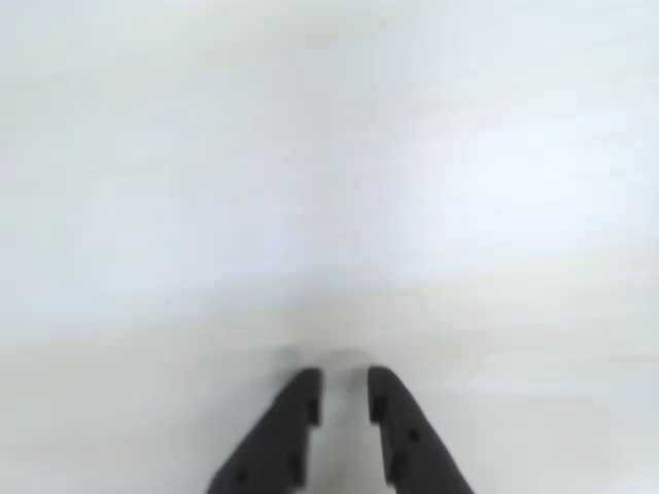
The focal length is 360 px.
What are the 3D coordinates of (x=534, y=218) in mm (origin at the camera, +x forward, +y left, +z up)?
(114, -74, 16)

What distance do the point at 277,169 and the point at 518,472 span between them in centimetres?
12.6

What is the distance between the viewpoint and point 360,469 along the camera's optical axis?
0.12 metres

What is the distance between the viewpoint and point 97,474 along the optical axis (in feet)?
0.42

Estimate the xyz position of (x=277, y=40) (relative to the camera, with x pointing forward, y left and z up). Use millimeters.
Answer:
(127, 8, 81)

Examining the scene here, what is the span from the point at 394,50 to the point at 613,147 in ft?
0.25

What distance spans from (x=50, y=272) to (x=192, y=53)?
0.316 ft

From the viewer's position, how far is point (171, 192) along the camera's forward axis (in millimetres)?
129

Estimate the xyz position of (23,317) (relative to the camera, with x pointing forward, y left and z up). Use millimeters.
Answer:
(135, 104, -18)

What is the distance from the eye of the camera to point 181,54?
131 mm

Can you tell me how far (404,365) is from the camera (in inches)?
4.59

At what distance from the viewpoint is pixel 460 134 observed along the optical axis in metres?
0.12

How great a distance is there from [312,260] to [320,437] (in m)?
0.06

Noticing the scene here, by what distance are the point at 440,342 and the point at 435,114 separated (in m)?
0.07

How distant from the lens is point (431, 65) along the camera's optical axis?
120 mm

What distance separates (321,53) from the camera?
4.91 inches

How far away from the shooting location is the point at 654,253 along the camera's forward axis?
10.9cm

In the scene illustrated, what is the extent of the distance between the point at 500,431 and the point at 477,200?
73 millimetres
